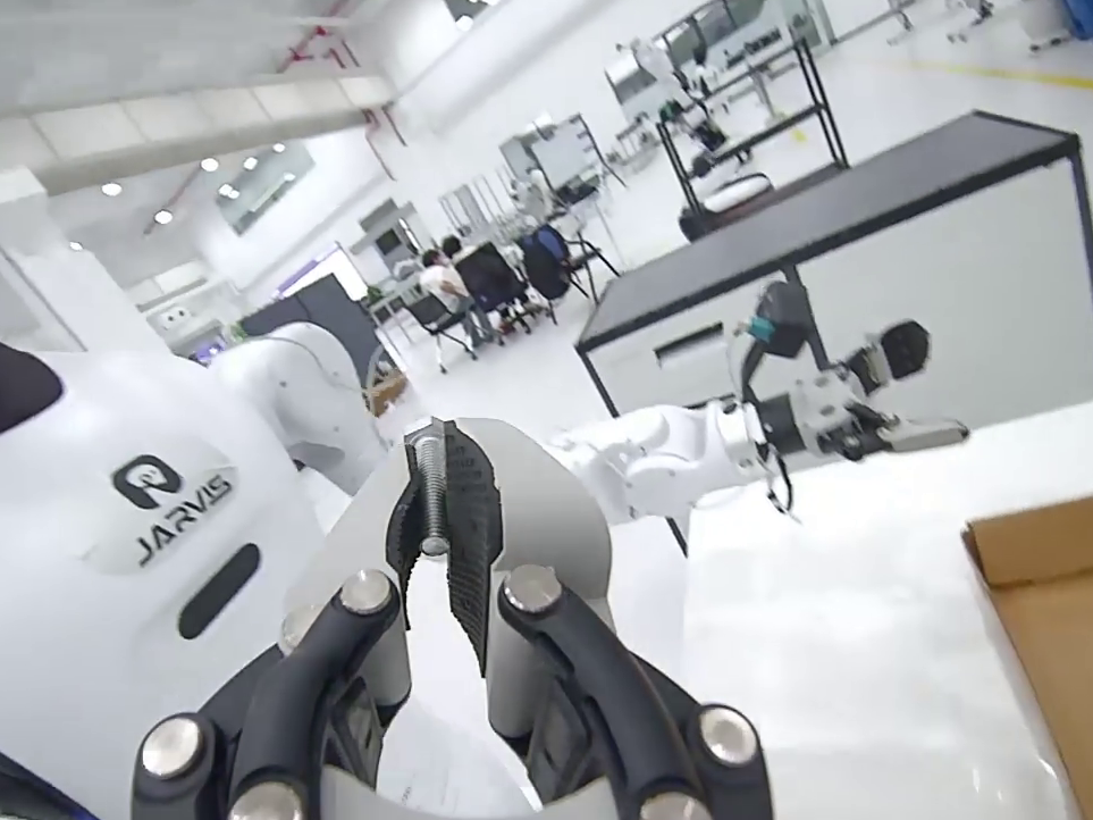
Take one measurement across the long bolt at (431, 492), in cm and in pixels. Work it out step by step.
Actual size: about 2.8 cm
Edge pixels: (427, 434), (437, 555)
Apparent size = sqrt((437 - 427)^2 + (555 - 434)^2) = 121 px
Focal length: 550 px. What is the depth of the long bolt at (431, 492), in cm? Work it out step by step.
Depth = focal length * actual size / apparent size = 550 * 2.8 / 121 = 12.7 cm
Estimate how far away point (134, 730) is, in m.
0.281
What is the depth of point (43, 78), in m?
4.148
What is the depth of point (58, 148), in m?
4.270
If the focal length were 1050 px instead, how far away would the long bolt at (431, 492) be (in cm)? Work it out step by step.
Depth = focal length * actual size / apparent size = 1050 * 2.8 / 121 = 24.3 cm
